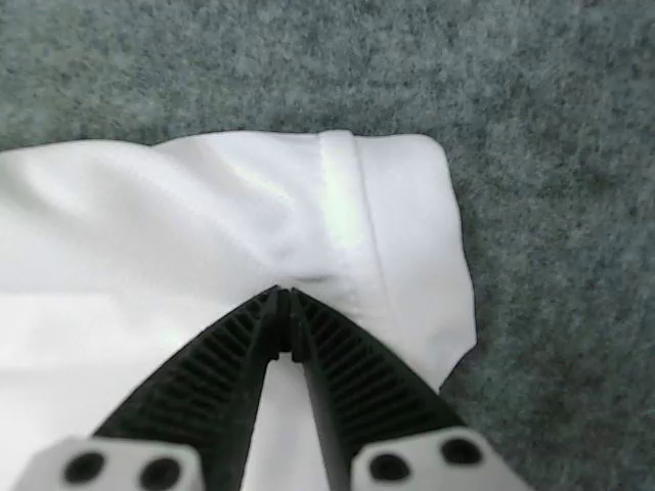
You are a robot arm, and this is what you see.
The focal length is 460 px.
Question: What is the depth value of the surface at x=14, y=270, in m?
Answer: 0.117 m

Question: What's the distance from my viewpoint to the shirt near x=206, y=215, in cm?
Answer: 11.4 cm

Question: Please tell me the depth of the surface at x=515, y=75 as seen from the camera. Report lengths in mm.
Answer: 114 mm

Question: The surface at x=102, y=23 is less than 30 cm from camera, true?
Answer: yes

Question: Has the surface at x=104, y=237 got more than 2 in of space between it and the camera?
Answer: yes

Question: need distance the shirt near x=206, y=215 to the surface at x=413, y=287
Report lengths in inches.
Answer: 2.1 in

